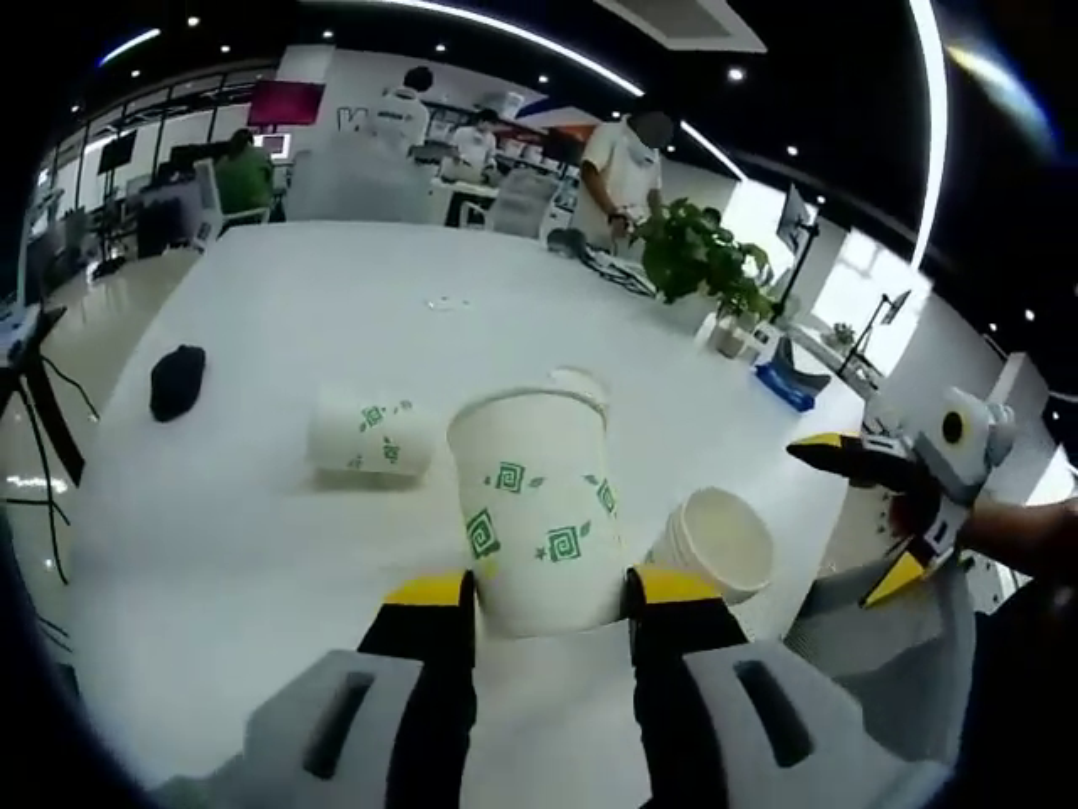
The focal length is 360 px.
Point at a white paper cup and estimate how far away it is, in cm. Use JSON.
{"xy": [529, 450], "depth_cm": 11.3}
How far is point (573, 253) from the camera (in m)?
1.080
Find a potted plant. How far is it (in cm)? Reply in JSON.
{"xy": [698, 265], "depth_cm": 71.1}
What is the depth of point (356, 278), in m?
0.507
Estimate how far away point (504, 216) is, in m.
2.207
